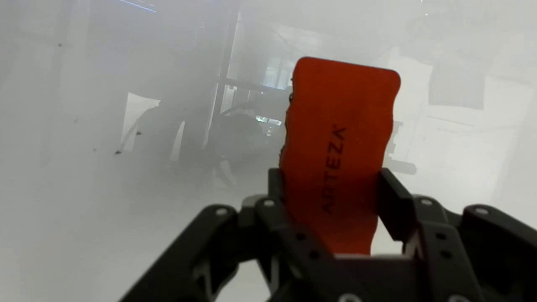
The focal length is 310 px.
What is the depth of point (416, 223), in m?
0.11
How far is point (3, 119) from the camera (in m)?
0.28
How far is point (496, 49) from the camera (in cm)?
31.9
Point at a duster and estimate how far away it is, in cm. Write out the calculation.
Pixel: (340, 155)
Opposite edges: (283, 148), (382, 164)
Span in the image = sqrt((382 - 283)^2 + (164 - 148)^2) = 100 px
Physical span: about 5.1 cm
Depth = focal length * physical span / span in the image = 310 * 5.1 / 100 = 15.8 cm
